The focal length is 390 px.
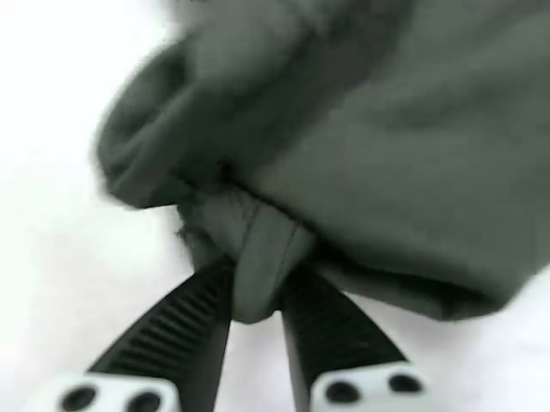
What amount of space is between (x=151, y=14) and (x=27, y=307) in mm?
137

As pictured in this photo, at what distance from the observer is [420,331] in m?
0.151

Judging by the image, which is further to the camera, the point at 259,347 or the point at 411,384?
the point at 259,347

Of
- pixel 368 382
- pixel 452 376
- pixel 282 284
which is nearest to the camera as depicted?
pixel 368 382

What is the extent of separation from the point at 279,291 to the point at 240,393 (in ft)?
0.232

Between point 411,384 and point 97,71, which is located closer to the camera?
point 411,384

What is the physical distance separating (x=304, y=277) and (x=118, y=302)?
9.1 centimetres

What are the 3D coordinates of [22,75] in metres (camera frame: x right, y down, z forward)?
(-0.102, -0.052, 0.157)

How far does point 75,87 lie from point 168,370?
0.407 ft

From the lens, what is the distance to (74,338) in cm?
17.2

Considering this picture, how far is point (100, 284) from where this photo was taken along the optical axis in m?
0.167

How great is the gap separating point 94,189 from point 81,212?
12 millimetres

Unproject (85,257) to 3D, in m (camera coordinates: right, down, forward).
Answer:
(-0.080, 0.023, 0.166)

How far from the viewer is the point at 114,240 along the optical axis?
6.40 inches

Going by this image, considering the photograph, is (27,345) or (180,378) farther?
(27,345)

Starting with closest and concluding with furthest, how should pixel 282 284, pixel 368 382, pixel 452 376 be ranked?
pixel 368 382 → pixel 282 284 → pixel 452 376

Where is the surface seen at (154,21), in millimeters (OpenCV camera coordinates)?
(-45, -69, 147)

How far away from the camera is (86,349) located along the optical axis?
172mm

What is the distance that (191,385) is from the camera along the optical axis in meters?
0.079

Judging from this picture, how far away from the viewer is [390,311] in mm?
152

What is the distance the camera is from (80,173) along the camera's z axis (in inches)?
6.31

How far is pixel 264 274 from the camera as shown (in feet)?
0.383

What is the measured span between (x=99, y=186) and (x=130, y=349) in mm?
93
